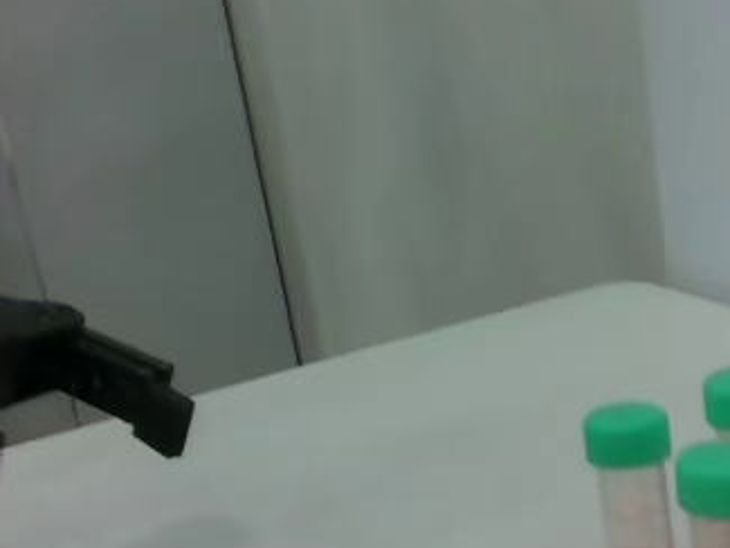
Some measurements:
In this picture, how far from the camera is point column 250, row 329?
Approximately 211 centimeters

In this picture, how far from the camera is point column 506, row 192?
Approximately 121 centimeters

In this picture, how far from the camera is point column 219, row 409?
Approximately 79 centimeters

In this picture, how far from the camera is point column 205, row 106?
Approximately 198 centimeters

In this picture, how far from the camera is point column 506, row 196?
Approximately 121 centimeters

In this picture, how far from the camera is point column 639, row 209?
Approximately 99 centimeters

